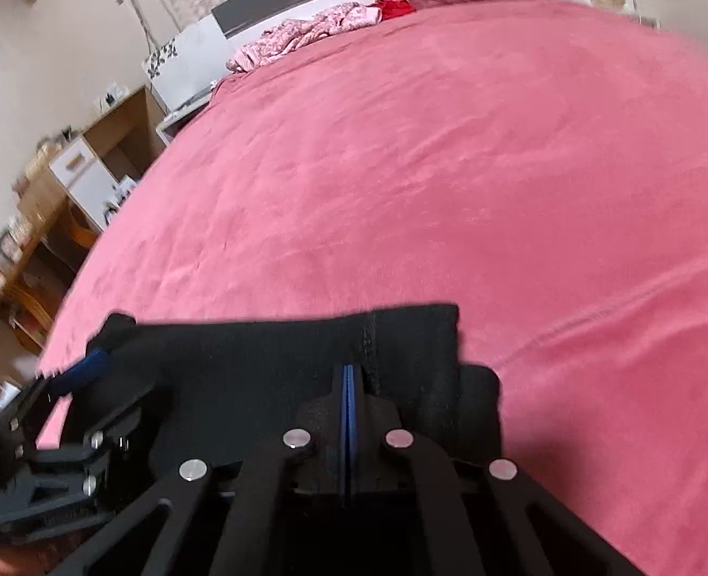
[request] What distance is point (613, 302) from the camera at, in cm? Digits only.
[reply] 12.0
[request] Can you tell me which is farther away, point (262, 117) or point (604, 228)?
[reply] point (262, 117)
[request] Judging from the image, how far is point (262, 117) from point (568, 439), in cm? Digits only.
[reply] 53.0
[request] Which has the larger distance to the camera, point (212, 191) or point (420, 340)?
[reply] point (212, 191)
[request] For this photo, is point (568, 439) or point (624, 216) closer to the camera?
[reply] point (568, 439)
